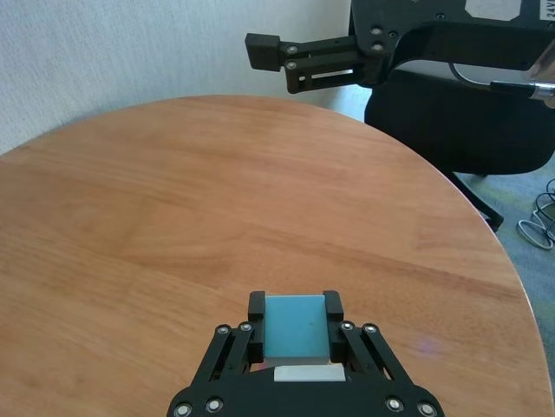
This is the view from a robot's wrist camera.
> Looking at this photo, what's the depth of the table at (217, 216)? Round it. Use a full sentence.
Relative to the camera, the table at (217, 216) sits at a depth of 13 inches.
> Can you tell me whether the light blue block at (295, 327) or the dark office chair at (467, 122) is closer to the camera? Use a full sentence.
In the depth comparison of the light blue block at (295, 327) and the dark office chair at (467, 122), the closer one is the light blue block.
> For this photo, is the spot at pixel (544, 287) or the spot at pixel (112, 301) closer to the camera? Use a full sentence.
Looking at the spot at pixel (544, 287) and the spot at pixel (112, 301), what sits nearer the lens is the spot at pixel (112, 301).
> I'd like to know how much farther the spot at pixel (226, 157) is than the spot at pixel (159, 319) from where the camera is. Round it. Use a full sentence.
The depth offset of the spot at pixel (226, 157) relative to the spot at pixel (159, 319) is 5 inches.
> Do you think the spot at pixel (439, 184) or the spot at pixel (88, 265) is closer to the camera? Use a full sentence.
Of the two, the spot at pixel (439, 184) and the spot at pixel (88, 265), the one nearest the camera is the spot at pixel (88, 265).
